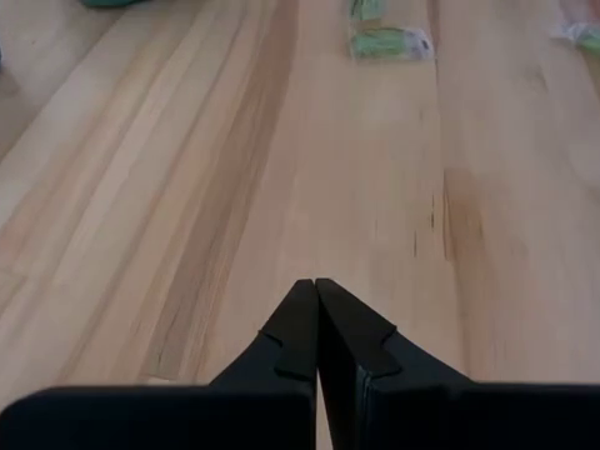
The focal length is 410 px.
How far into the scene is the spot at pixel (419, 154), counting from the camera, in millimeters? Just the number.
270
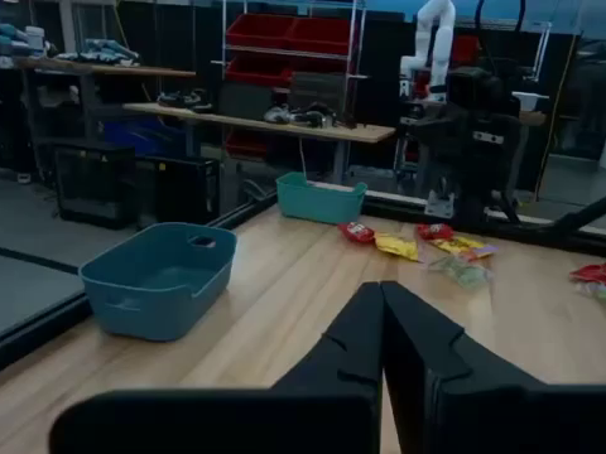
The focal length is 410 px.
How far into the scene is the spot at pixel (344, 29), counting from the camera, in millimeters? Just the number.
3390
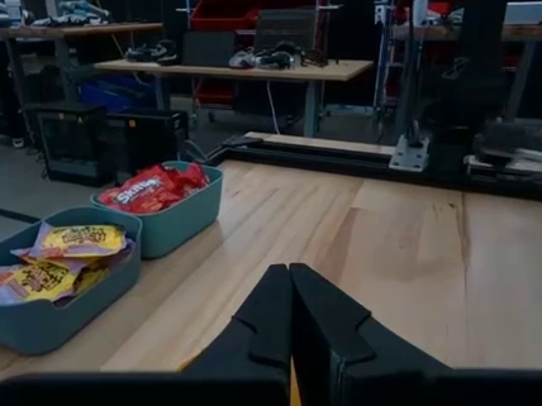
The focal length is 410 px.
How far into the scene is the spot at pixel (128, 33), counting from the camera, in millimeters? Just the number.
3645
